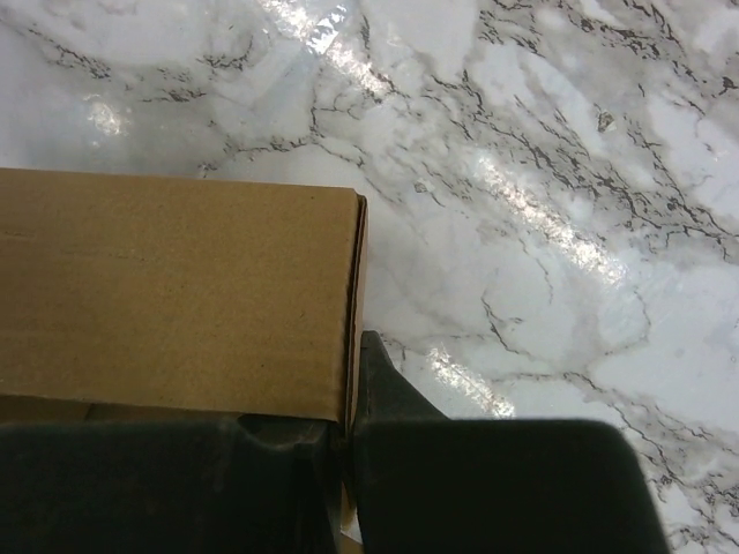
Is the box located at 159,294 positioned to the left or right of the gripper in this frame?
Left
